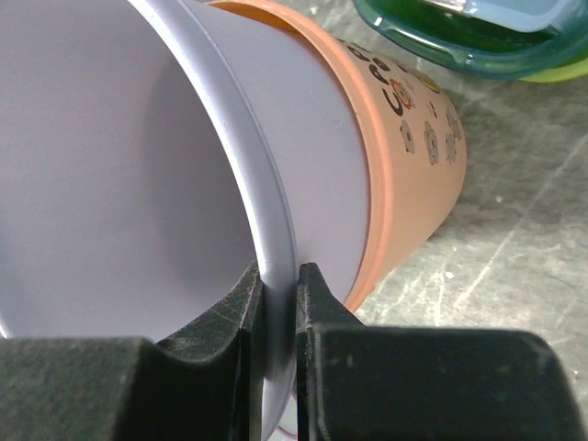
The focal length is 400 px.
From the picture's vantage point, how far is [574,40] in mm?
260

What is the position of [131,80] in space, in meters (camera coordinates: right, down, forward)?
(-0.098, -0.084, 0.241)

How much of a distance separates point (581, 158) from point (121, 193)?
372 mm

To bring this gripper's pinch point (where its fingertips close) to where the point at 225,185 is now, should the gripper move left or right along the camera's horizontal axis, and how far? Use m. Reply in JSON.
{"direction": "left", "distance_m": 0.046}

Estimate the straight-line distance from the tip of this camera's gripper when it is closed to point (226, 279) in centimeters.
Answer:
14.0

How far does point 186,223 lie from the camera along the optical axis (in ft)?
0.920

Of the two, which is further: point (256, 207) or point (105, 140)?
point (105, 140)

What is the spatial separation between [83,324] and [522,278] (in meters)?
0.370

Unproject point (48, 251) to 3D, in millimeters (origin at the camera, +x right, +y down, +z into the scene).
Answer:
(-158, 20, 258)

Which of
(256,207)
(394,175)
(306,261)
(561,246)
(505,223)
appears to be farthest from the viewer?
(505,223)

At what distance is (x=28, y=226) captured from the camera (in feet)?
0.839

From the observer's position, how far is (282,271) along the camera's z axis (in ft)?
0.400

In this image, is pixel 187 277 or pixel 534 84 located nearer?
pixel 187 277

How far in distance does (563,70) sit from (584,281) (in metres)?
0.181

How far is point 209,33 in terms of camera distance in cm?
11.5

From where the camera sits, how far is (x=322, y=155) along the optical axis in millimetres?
161

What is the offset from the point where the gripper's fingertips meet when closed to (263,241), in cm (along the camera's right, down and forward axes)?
(-0.7, -1.2, -3.0)

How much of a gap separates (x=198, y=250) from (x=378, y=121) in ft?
0.497

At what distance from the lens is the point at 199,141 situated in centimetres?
27.1

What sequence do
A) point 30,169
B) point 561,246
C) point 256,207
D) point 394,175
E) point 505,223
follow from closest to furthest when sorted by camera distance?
point 256,207
point 394,175
point 30,169
point 561,246
point 505,223

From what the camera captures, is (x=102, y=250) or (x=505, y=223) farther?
(x=505, y=223)

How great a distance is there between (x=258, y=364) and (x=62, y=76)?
208 mm

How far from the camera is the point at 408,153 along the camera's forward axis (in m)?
0.233

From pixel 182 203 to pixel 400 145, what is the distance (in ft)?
0.498

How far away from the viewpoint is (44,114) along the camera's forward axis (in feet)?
0.778

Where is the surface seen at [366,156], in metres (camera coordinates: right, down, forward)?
(0.037, -0.032, 0.201)

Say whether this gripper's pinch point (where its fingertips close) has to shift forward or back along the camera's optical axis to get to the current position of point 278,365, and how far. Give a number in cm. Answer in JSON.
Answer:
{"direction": "back", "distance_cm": 2.1}
